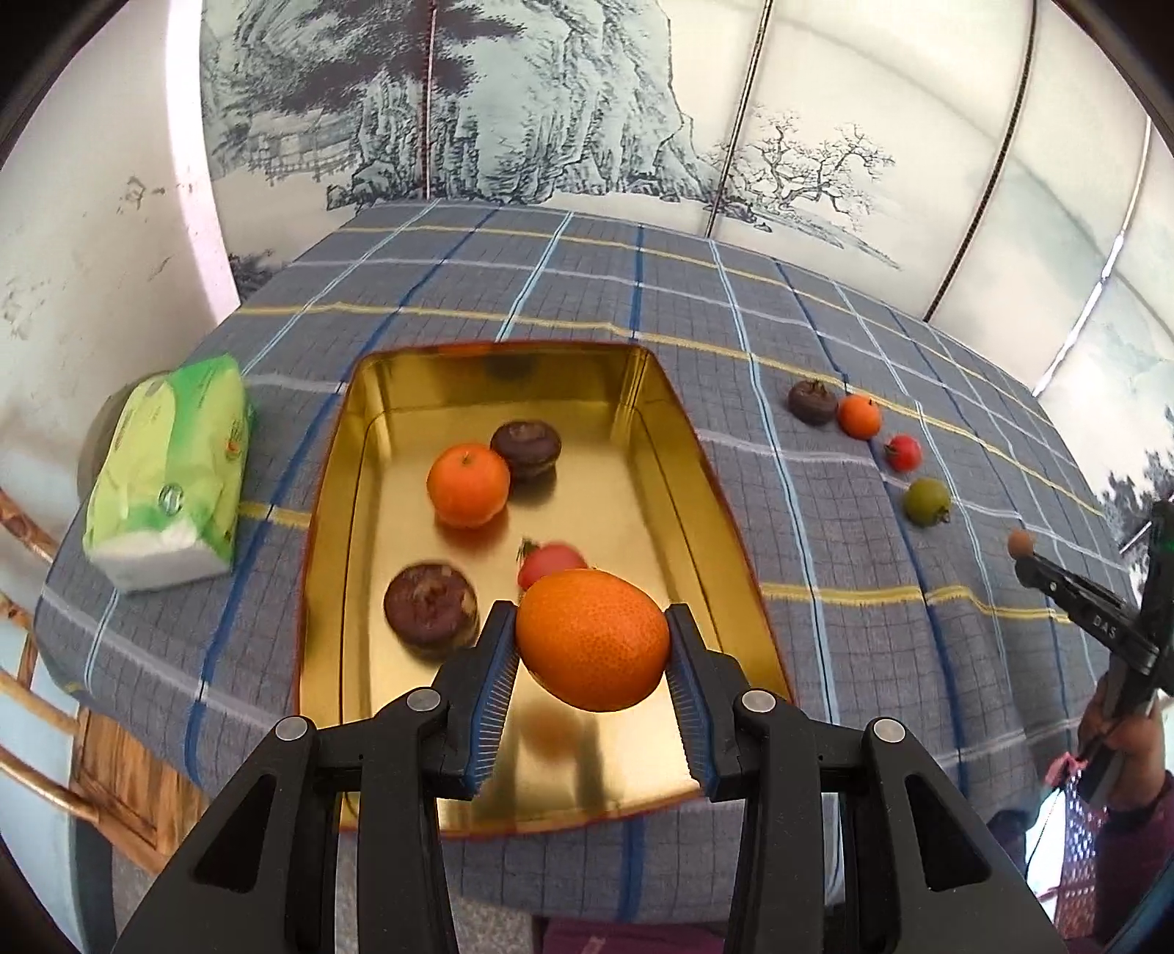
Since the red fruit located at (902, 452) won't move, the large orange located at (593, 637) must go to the right in the image to meet it.
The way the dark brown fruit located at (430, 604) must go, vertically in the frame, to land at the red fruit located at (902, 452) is up.
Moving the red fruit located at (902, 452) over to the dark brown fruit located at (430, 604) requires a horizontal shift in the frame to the left.
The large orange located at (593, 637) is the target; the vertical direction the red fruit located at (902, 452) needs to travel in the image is down.
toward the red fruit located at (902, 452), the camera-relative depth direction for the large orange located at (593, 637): farther
